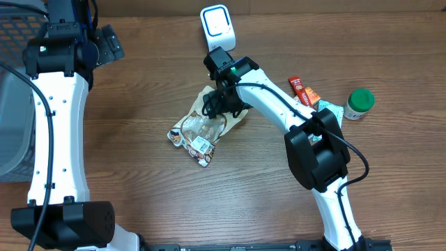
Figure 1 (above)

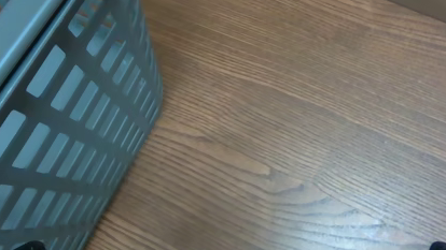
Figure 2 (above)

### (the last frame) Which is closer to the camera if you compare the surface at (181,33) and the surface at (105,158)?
Should be the surface at (105,158).

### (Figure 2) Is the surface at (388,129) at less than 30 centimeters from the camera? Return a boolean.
False

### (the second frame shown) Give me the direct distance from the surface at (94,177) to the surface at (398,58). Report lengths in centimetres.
Roughly 35.9 centimeters in a straight line.

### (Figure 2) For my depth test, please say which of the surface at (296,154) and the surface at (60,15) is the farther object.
The surface at (296,154), it's more distant.

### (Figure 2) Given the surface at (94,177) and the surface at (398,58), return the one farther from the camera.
The surface at (398,58), by depth.

